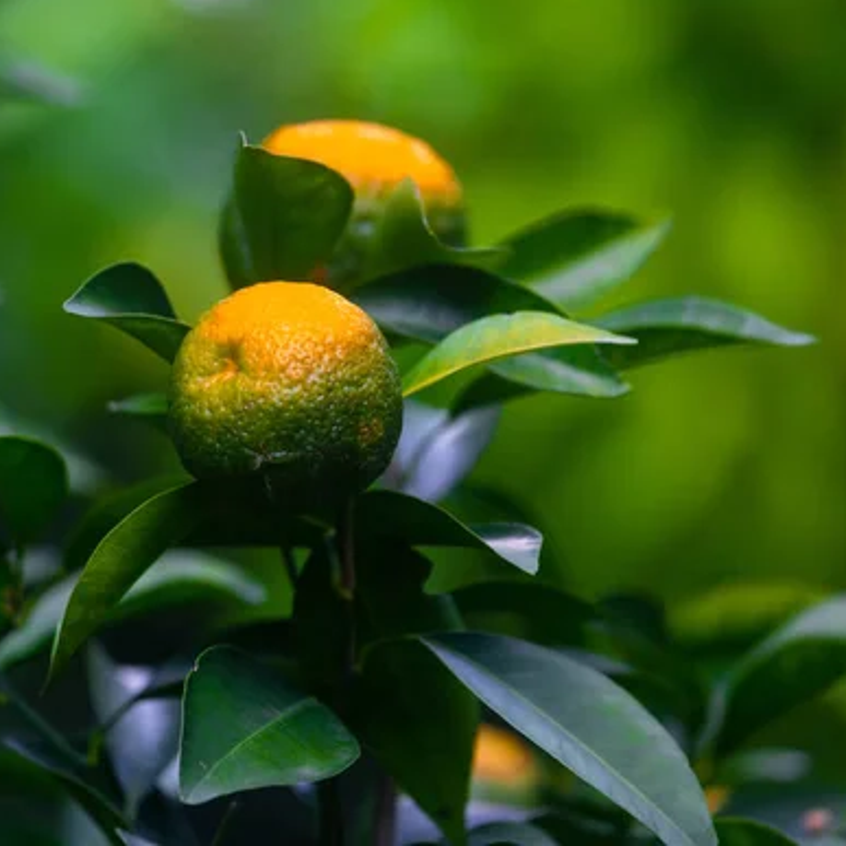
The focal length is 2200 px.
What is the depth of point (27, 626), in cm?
52.0
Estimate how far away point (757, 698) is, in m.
0.542
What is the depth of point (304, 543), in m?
0.469
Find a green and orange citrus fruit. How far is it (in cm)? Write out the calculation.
Location: (287, 394)
Endpoints: (175, 359), (398, 429)
Apparent size = sqrt((398 - 175)**2 + (429 - 359)**2) = 234 px
True size ~ 4.5 cm
Depth = focal length * true size / apparent size = 2200 * 4.5 / 234 = 42.3 cm
